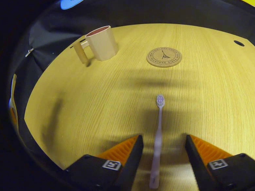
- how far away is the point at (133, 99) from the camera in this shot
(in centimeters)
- 19.2 centimeters or so.
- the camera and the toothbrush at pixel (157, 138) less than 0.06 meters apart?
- no
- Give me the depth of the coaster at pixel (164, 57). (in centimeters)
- The camera is 23.4 centimeters from the coaster at pixel (164, 57).
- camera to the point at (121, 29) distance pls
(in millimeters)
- Estimated at 453 millimeters.
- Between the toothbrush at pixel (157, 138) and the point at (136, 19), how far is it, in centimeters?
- Looks like 60.8 centimeters.
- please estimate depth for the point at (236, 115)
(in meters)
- Depth: 0.106 meters.
